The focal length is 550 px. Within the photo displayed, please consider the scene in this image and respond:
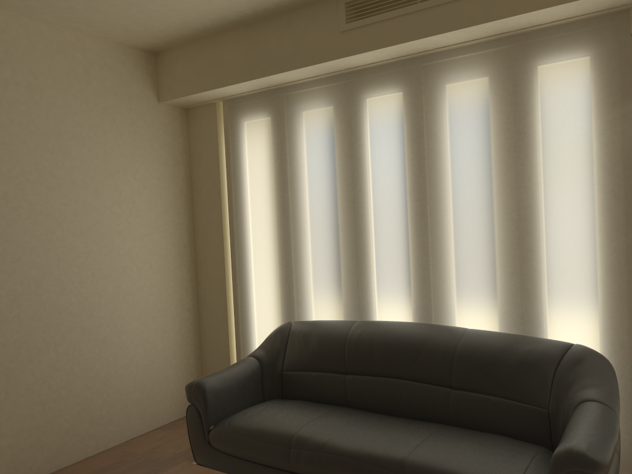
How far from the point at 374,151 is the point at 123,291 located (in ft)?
7.01

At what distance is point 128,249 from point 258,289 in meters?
1.04

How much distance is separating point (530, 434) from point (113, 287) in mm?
2956

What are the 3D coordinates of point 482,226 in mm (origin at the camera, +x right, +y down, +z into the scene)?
(1007, -65, 3300)

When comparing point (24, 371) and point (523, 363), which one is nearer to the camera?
point (523, 363)

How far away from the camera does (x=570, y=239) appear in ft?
9.94

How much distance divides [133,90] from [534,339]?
336 cm

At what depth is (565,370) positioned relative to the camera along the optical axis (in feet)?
9.08

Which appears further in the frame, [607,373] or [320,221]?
[320,221]

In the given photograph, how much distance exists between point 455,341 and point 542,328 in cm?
52

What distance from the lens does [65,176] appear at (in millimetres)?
3763

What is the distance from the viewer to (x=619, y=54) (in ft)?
9.35

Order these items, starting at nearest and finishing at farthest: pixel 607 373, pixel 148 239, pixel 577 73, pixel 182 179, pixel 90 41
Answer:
pixel 607 373
pixel 577 73
pixel 90 41
pixel 148 239
pixel 182 179

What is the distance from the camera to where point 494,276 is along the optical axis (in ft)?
10.7

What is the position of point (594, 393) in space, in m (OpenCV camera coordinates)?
(1.33, 0.75, 2.61)

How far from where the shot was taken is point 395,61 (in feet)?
11.7

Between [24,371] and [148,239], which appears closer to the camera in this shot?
[24,371]

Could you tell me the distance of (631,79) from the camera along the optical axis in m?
2.83

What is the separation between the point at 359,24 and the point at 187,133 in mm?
1950

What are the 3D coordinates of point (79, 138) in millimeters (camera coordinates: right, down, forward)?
(-1665, -694, 3861)

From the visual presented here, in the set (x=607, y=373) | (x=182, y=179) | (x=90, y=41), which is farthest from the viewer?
(x=182, y=179)

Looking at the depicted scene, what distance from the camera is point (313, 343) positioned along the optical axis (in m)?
3.57

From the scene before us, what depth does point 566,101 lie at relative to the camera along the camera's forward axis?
301 centimetres
